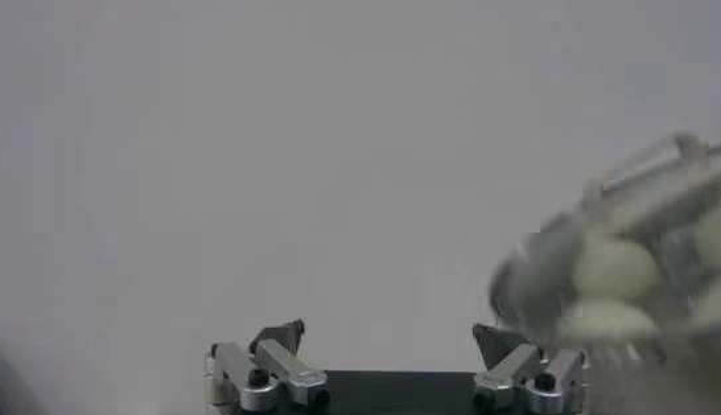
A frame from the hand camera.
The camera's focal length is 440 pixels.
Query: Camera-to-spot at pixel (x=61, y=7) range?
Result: about 24.1in
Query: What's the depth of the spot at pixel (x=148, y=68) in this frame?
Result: about 24.4in
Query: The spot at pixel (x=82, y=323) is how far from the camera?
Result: about 26.0in
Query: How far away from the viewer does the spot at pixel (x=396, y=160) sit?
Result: about 24.7in
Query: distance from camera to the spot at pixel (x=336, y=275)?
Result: about 25.5in
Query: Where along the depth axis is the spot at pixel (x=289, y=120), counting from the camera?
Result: about 24.6in
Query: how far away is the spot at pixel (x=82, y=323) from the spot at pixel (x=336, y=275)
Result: about 15.5in
